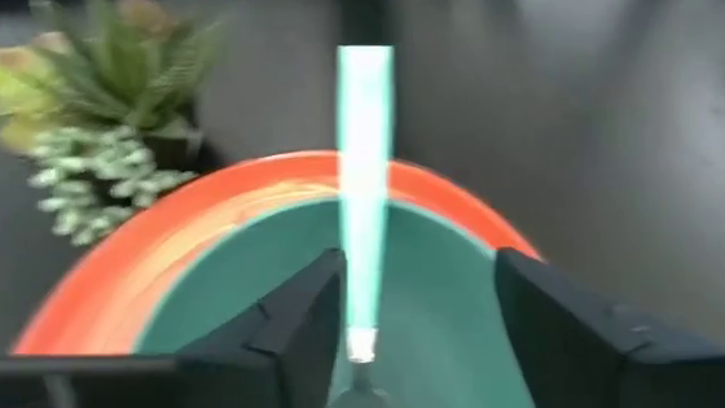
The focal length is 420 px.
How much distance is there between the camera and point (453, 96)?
0.309 metres

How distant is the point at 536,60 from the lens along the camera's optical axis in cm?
32.6

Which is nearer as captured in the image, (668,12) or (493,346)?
(493,346)

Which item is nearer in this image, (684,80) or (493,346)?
(493,346)

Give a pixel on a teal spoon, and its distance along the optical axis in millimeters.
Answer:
(363,154), 161 millimeters

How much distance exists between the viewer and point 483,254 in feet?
0.544

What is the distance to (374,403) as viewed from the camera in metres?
0.185

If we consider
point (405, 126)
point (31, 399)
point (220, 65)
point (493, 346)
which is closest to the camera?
point (31, 399)

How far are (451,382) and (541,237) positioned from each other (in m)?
0.116

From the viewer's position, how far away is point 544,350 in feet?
0.260

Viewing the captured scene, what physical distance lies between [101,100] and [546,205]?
254mm

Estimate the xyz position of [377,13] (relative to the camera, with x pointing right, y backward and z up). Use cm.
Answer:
(1.3, -36.0, 16.5)

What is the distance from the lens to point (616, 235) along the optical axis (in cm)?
24.9

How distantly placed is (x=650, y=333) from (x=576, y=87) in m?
0.298

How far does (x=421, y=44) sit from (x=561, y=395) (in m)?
0.312

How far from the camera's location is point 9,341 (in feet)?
0.762

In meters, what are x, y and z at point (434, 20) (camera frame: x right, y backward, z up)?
(0.062, -0.353, 0.158)

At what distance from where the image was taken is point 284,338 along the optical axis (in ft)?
0.205
